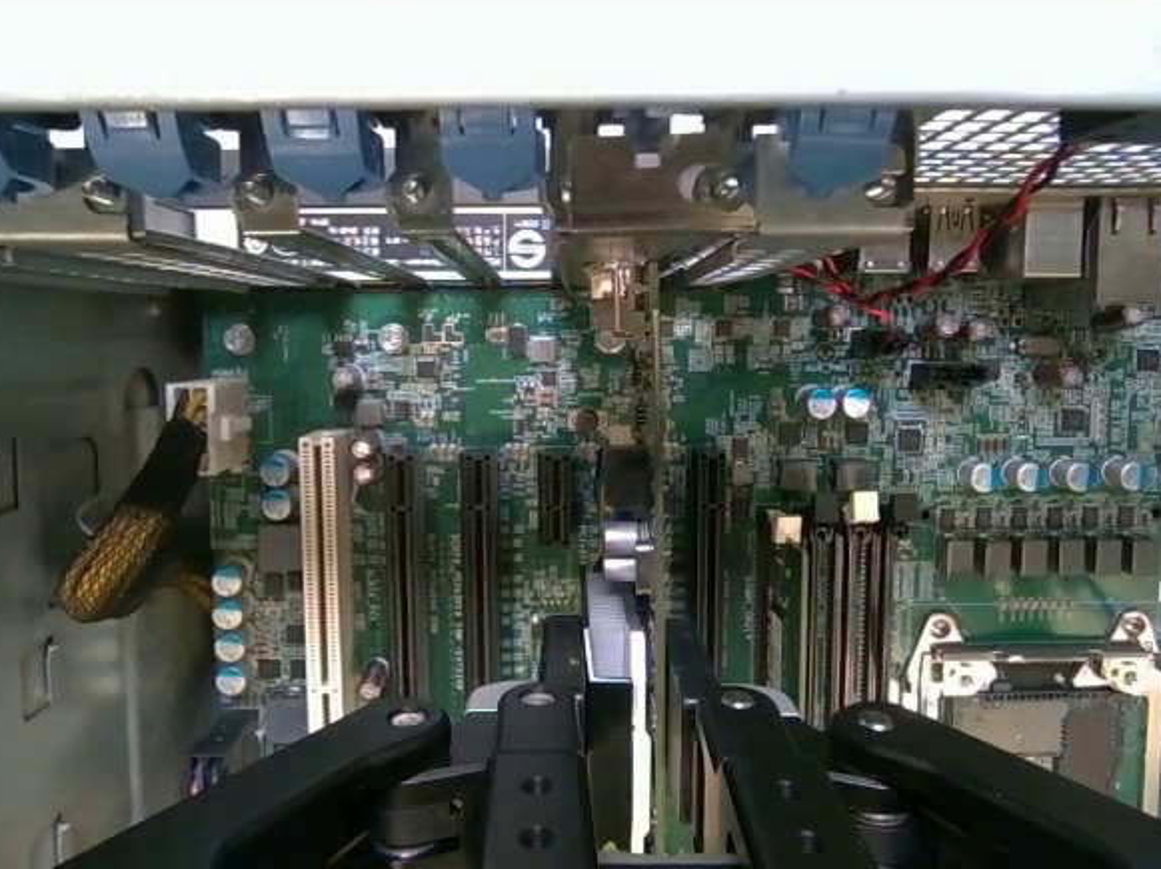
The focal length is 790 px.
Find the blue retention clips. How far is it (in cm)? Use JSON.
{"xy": [322, 150], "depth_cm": 8.9}
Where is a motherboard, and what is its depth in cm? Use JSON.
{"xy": [860, 412], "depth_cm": 20.7}
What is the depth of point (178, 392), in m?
0.191
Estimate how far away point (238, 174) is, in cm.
10.0
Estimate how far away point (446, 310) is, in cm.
21.3
